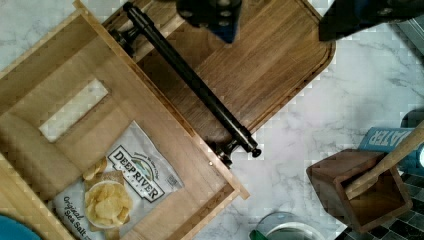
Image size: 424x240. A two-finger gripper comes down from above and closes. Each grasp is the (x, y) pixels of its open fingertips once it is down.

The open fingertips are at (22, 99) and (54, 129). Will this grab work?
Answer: No

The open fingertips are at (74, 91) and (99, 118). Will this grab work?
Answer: Yes

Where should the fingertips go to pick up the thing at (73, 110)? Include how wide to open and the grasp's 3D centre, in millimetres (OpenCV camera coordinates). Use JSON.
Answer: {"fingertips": [[62, 97], [99, 122]], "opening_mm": 70, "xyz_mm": [-218, -10, 496]}

